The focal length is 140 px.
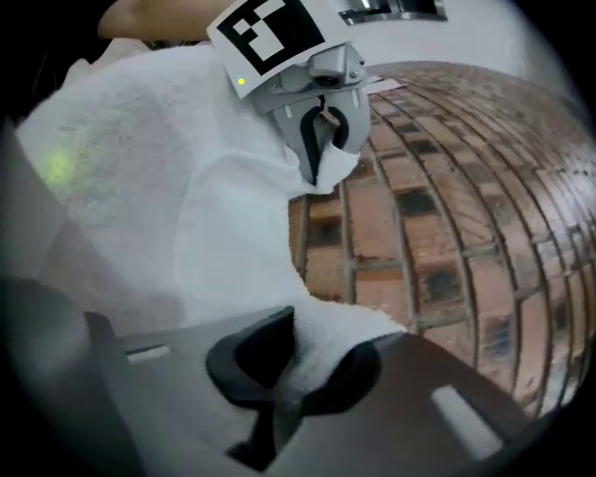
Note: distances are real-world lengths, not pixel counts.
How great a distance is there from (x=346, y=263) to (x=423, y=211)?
0.11m

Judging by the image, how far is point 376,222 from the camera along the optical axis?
0.15m

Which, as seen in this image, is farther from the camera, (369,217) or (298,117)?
(369,217)

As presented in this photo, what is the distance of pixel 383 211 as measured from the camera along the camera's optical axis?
0.500ft

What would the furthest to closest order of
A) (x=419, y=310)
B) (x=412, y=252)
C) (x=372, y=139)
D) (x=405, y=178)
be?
(x=372, y=139) > (x=405, y=178) > (x=412, y=252) > (x=419, y=310)

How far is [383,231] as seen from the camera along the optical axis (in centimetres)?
14.3

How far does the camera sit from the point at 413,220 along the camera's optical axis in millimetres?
131

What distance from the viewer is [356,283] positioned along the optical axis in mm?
133

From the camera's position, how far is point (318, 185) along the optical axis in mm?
172

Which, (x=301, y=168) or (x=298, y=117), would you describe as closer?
(x=298, y=117)

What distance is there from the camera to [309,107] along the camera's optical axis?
10.0 cm

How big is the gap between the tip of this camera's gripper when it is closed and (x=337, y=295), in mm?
55

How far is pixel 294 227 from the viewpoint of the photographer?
20.6 cm

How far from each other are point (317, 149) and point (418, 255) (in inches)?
6.47

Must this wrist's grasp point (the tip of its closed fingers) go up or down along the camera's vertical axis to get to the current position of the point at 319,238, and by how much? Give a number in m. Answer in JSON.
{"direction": "up", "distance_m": 0.052}

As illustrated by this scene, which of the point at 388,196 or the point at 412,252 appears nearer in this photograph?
the point at 412,252

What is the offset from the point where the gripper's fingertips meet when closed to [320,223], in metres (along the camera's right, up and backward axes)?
(0.036, 0.072, -0.081)

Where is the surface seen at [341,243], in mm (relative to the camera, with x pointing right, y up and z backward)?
(49, -8, -161)

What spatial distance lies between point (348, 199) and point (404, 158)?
0.386ft

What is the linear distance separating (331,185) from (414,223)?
0.350 feet

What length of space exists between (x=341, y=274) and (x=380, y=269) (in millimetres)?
41

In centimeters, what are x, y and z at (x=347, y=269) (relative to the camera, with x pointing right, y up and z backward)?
(5.1, -3.5, -14.3)

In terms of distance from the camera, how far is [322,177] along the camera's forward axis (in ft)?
0.51

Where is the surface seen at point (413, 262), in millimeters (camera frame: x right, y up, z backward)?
(112, -25, -114)

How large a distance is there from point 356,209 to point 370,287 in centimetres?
9.7

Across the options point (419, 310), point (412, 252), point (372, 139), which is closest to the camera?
point (419, 310)
